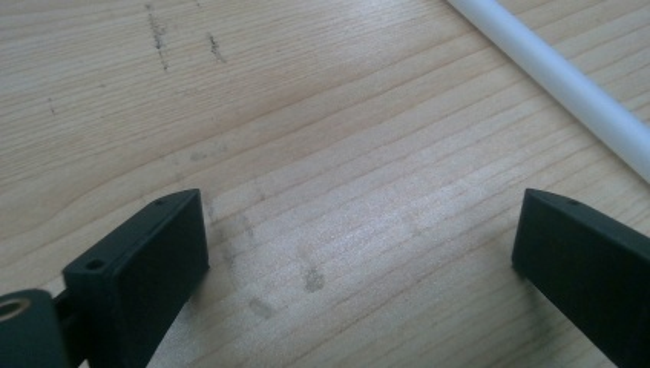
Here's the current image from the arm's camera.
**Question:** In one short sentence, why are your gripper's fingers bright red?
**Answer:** They aren't red; they are a very dark, nearly black colour.

**Question:** Which is closer to where the photo was taken from, point (x=497, y=345) or point (x=224, y=75)? Tell me briefly.
**Answer:** It looks like point (x=497, y=345) is nearer.

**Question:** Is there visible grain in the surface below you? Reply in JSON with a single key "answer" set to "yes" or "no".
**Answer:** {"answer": "yes"}

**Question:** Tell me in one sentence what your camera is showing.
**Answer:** My camera shows a light wooden surface with some dark marks and smudges, a smooth pale rod-like object at the upper right, and my two dark gripper jaws at the lower left and right.

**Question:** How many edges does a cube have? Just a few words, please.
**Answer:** Twelve edges

**Question:** How far from the camera would you say the tube at pixel (x=567, y=82) is? Tell me briefly.
**Answer:** 0.129 m from the camera.

